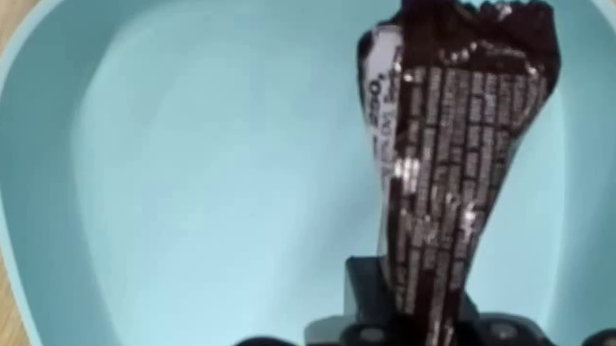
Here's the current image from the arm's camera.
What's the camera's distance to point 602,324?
Measured from the camera, point 602,324 is 22.2 cm away.

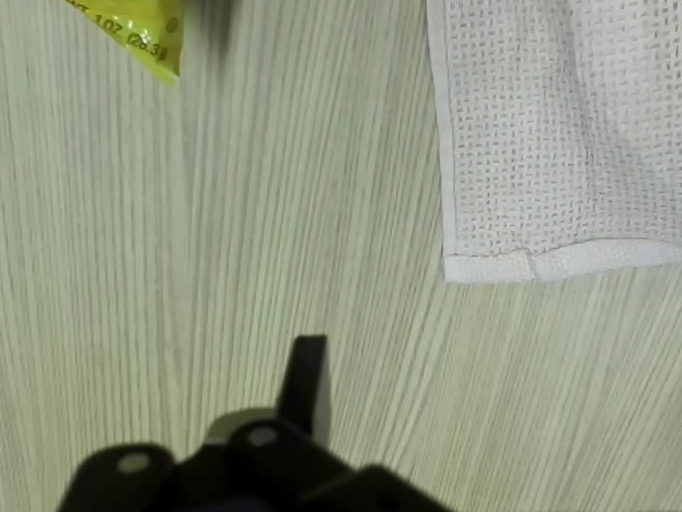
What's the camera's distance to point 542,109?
Measured from the camera, point 542,109 is 32.9 cm away.

